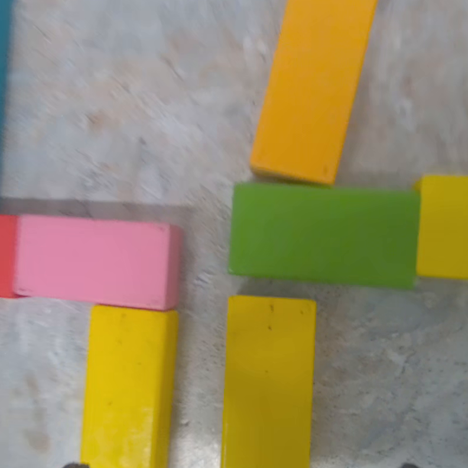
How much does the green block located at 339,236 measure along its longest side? 6.0 cm.
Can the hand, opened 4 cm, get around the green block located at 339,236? Yes.
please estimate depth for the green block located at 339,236 13.0 cm.
